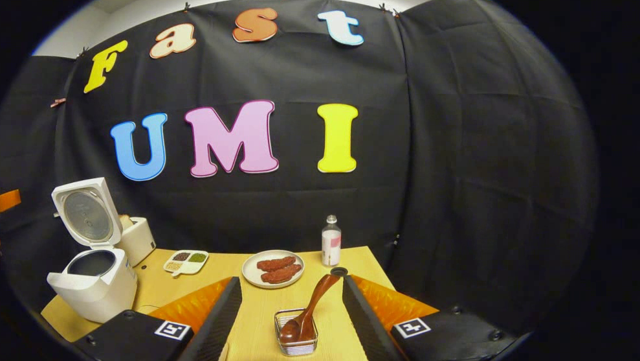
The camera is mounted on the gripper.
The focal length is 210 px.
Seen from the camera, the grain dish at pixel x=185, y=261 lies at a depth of 0.580 m.
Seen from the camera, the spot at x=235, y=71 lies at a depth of 0.651 m.
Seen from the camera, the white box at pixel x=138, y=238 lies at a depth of 0.542 m.
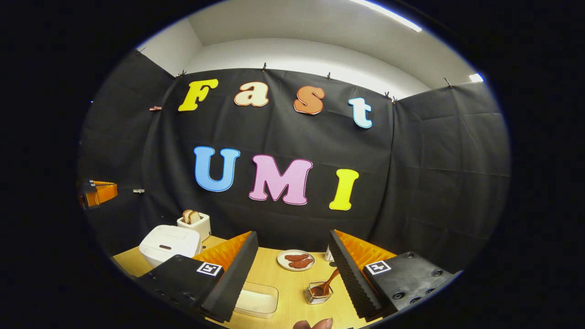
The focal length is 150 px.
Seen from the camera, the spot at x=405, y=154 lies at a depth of 0.777 m.
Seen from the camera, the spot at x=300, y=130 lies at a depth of 0.872 m.
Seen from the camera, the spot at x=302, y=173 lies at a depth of 0.864 m.
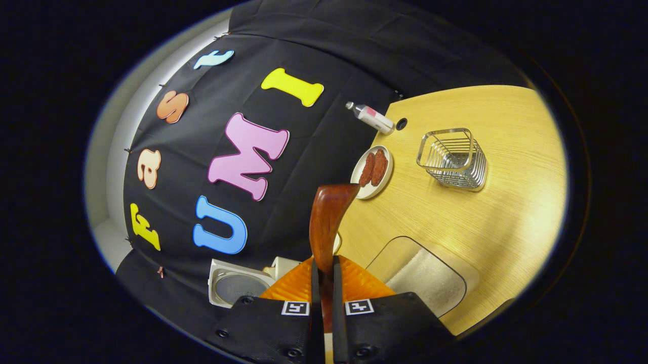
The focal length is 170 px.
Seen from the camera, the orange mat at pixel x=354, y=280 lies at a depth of 0.091 m.
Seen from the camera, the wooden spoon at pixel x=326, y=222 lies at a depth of 0.099 m.
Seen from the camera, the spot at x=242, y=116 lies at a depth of 0.591 m.
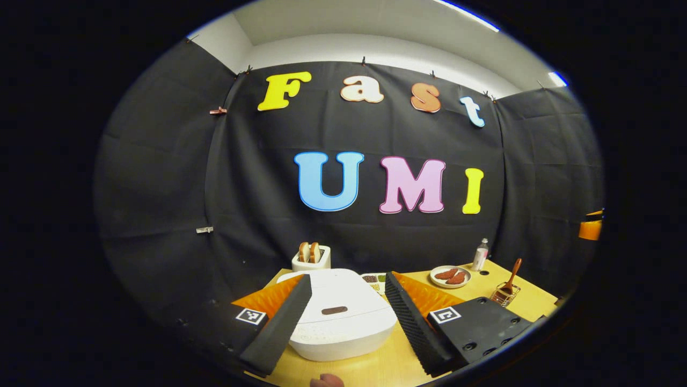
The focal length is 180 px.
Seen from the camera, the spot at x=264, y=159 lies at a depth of 0.770 m.
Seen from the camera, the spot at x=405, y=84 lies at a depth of 0.784 m.
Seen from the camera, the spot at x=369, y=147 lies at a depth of 0.786 m.
